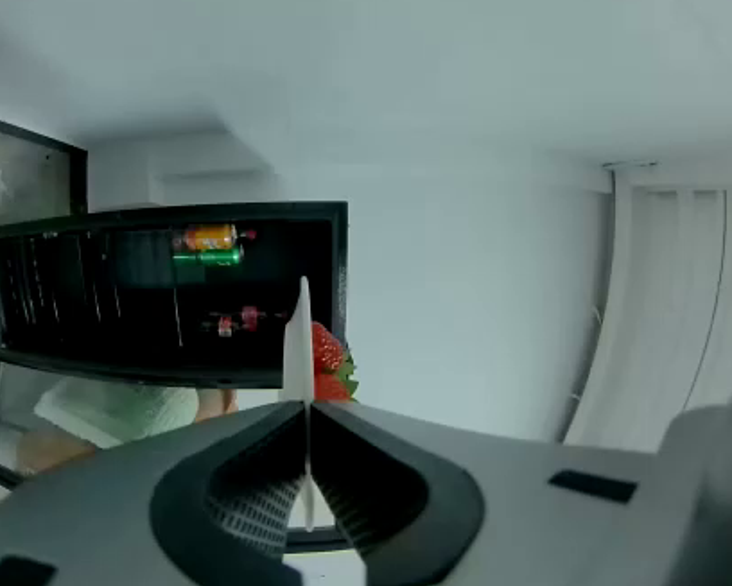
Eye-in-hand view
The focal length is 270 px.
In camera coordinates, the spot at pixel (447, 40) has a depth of 44.1 cm.
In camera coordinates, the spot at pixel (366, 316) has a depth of 114.1 cm.
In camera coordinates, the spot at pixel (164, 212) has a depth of 45.5 cm.
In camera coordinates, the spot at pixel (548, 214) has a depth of 125.6 cm.
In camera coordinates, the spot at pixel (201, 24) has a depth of 28.9 cm.
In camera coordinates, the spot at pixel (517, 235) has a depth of 122.7 cm.
